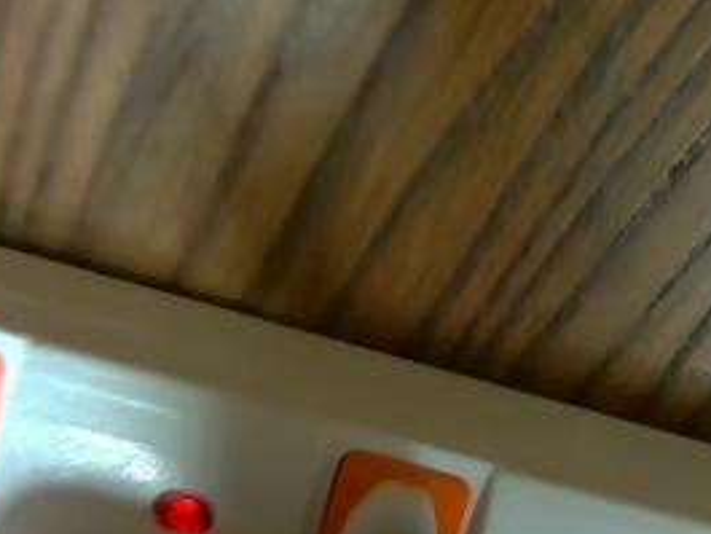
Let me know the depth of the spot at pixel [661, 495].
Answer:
Approximately 0.101 meters
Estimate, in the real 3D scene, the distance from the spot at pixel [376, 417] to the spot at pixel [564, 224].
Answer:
Approximately 0.032 meters
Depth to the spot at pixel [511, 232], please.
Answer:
Approximately 0.106 meters
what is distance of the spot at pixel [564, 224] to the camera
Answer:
Approximately 0.104 meters
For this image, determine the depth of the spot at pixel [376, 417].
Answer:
Approximately 0.101 meters
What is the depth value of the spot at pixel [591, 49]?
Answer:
Approximately 0.095 meters
